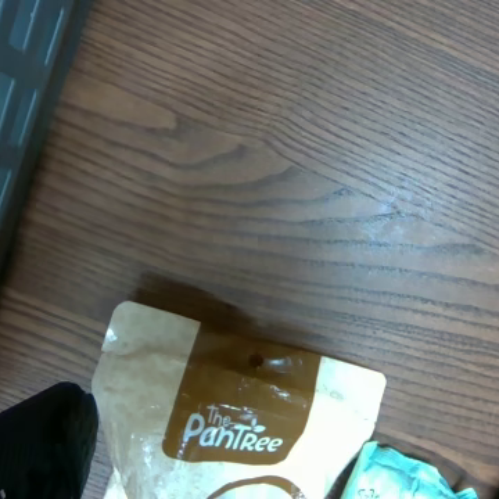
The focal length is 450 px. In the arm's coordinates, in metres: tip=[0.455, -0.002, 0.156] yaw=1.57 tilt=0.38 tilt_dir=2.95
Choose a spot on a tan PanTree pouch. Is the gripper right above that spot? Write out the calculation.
Tan PanTree pouch: at (239, 415)
Going straight down, the gripper lands at: (279, 287)
Error right in the picture ≈ -0.021 m
Error up in the picture ≈ -0.059 m
Picture right, in the arm's axes = (cos(yaw), sin(yaw)) = (cos(1.57), sin(1.57)) = (0.001, 1.000)
Picture up, in the arm's axes = (-sin(yaw), cos(yaw)) = (-1.000, 0.001)
Move = error right × picture right + error up × picture up = -0.021 × (0.001, 1.000) + (-0.059) × (-1.000, 0.001) = (0.059, -0.021) m
New position = tip + move = (0.455, -0.002) + (0.059, -0.021) = (0.514, -0.023) m
Distance to move = √(0.059² + (-0.021)²) = 0.063 m
Lined up (within 0.02 m)? 0.063 ≥ 0.02, so no
